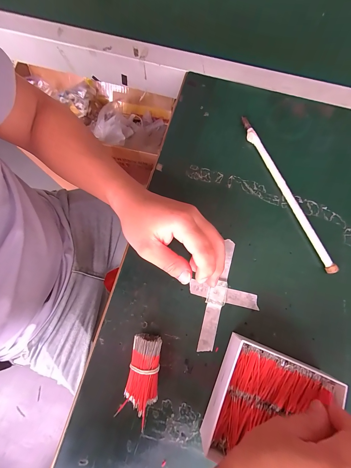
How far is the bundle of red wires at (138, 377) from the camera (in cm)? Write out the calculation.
Edge pixels: (159, 336), (139, 417)
Physical span across the view ≈ 9.3 cm
Span in pixels = sqrt((159 - 139)^2 + (417 - 336)^2) = 83 px
Focal length ≈ 220 px
Depth = focal length * physical span / span in pixels = 220 * 9.3 / 83 = 24.7 cm
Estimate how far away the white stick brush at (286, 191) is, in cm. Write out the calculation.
Edge pixels: (242, 121), (334, 273)
Physical span across the view ≈ 24.4 cm
Span in pixels = sqrt((334 - 242)^2 + (273 - 121)^2) = 178 px
Depth = focal length * physical span / span in pixels = 220 * 24.4 / 178 = 30.2 cm
